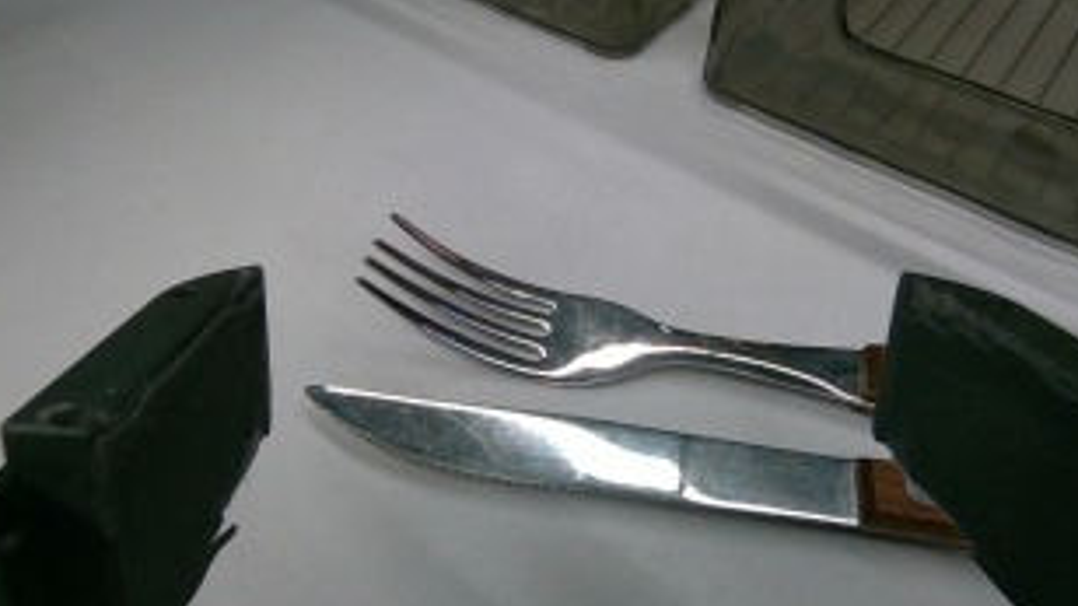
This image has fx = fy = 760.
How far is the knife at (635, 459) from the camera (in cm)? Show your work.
Actual size ≈ 1.3 cm
Opposite edges: (631, 494), (640, 428)
Apparent size = sqrt((640 - 631)^2 + (494 - 428)^2) = 67 px
Distance = focal length * actual size / apparent size = 760 * 1.3 / 67 = 14.7 cm
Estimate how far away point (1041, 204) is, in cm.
17.5
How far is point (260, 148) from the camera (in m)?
0.216
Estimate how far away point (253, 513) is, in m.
0.144
